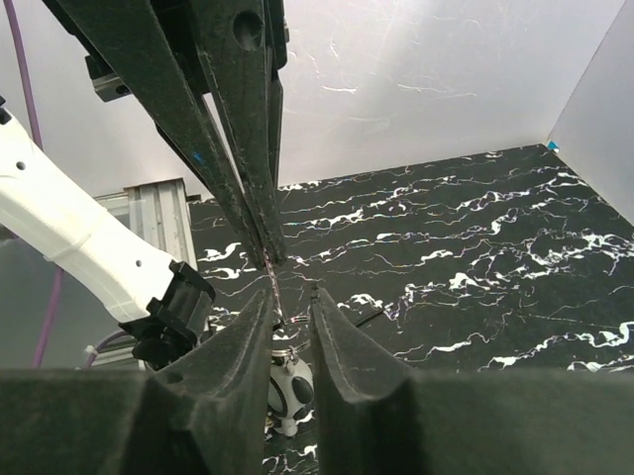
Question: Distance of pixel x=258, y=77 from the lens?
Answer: 0.120 meters.

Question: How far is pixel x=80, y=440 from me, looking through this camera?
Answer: 0.036 meters.

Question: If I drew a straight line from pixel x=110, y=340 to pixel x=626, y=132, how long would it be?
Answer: 0.863 meters.

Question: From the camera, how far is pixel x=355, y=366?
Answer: 0.084 meters.

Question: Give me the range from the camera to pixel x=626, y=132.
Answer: 0.743 meters.

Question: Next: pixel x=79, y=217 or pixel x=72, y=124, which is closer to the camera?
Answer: Pixel x=79, y=217.

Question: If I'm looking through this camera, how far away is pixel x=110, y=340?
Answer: 0.513 meters.

